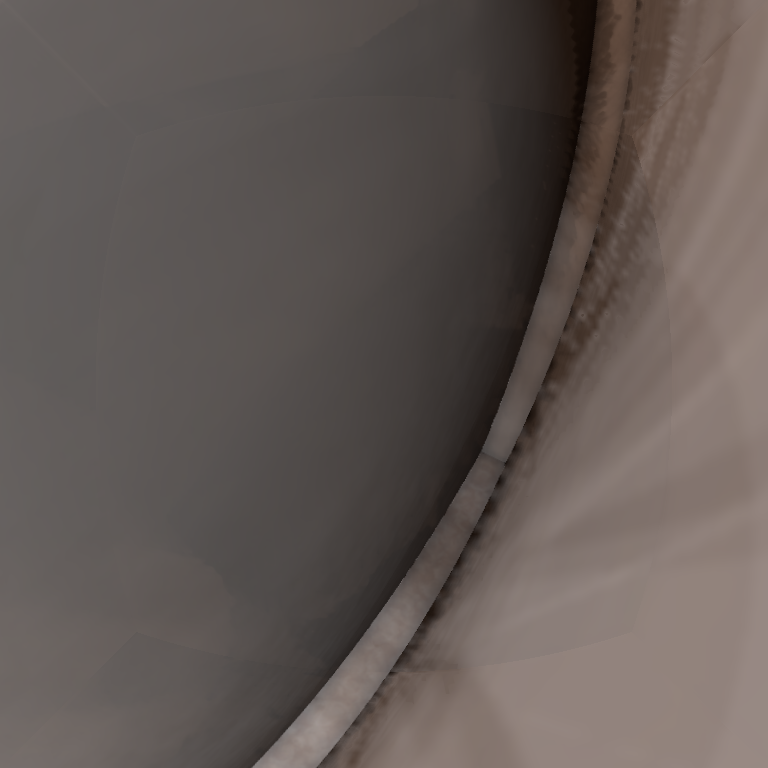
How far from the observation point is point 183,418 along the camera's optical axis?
4.62 inches

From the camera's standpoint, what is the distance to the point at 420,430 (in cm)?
42.8

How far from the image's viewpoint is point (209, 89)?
0.071 metres

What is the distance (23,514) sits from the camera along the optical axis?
0.065 metres

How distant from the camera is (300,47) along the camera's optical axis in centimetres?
8.5

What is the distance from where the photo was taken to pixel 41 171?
0.045m

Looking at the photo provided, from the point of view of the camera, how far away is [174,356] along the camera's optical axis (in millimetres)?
105

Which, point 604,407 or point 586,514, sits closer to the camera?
point 586,514

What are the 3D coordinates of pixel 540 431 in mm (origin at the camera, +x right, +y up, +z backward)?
(189, -57, -413)

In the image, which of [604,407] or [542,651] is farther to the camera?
[604,407]

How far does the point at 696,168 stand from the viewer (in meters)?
0.071

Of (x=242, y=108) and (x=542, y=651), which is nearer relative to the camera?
(x=542, y=651)

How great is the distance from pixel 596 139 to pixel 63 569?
1380 millimetres

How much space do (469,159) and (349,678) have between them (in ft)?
3.875

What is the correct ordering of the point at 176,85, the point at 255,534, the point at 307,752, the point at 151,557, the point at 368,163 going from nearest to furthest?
the point at 176,85 < the point at 151,557 < the point at 368,163 < the point at 255,534 < the point at 307,752

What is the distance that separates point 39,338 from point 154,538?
95 mm

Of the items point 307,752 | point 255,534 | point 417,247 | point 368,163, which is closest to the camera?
point 368,163

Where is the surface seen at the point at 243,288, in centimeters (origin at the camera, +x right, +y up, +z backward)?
(-5.0, 3.4, -12.0)

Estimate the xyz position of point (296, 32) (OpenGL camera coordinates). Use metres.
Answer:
(-0.029, 0.117, -0.079)

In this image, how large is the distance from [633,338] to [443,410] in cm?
38.5

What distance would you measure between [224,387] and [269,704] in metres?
0.552

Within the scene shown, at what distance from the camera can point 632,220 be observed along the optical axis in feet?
0.660

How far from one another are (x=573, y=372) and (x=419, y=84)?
265mm
